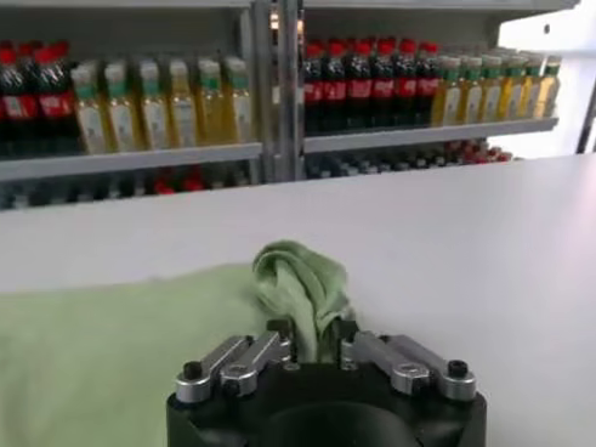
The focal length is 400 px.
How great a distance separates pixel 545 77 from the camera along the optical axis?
50.44 inches

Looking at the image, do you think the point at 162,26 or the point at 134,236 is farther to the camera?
the point at 162,26

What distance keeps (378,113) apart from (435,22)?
1.887 feet

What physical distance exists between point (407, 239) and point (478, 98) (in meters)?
1.010

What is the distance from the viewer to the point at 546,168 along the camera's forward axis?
0.635m

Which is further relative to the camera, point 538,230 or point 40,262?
point 538,230

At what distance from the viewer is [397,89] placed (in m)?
1.154

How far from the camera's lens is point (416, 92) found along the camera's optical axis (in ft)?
3.862

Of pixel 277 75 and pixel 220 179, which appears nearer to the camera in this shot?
pixel 277 75

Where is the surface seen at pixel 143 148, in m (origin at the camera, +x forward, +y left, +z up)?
(1.007, 0.392, 0.189)

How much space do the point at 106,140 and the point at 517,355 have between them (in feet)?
3.205

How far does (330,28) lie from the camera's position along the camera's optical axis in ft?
4.439

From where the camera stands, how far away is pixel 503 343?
0.913ft

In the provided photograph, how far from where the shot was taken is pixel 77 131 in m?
0.956

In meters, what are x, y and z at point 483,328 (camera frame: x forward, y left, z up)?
(0.292, -0.135, -0.076)

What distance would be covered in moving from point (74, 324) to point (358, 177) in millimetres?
414

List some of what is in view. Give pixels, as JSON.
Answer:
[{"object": "green fabric", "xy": [300, 293]}]

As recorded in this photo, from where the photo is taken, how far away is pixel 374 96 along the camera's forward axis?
3.747ft
